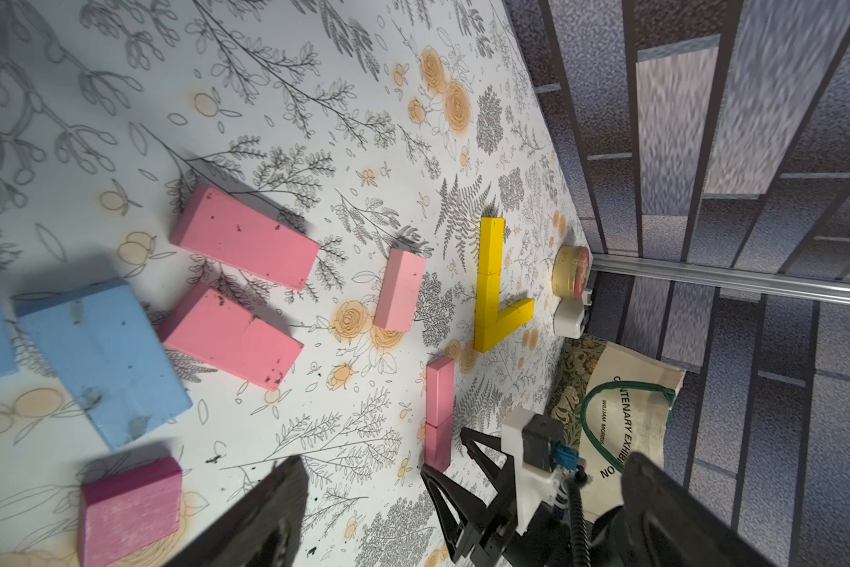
1. What is the lateral distance, with direction, from the gripper tips to the pink block @ x=221, y=230? Use centimeters.
11.0 to the left
2. Distance the end effector must still advance to draw even with the pink block @ x=221, y=230? Use centimeters. Digits only.
8.2
3. Determine, in the wrist camera frame, whether the TCP must shift up or down to point straight at the pink block @ x=221, y=230.
up
